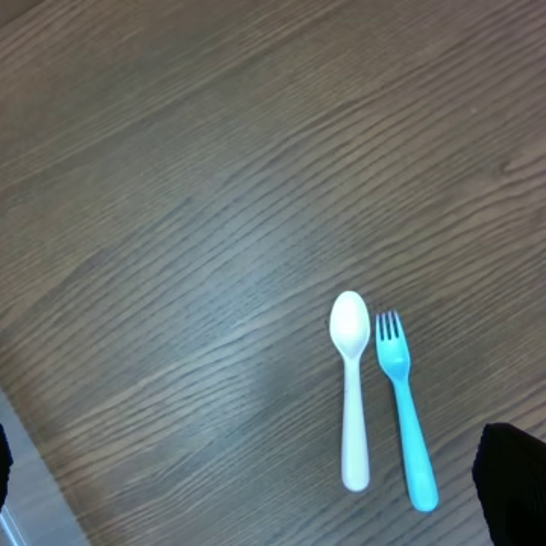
**Measured only along the gripper's pointing direction, how far away from the fingertips is the blue fork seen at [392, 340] in cm?**
27.2 centimeters.

**is the blue fork more right than the gripper fingers**
Yep.

**hmm, the white spoon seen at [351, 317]... left of my hand or right?**
Right.

**What distance along the pointing axis separates the jaws from the white spoon in cm?**
28.1 centimeters.

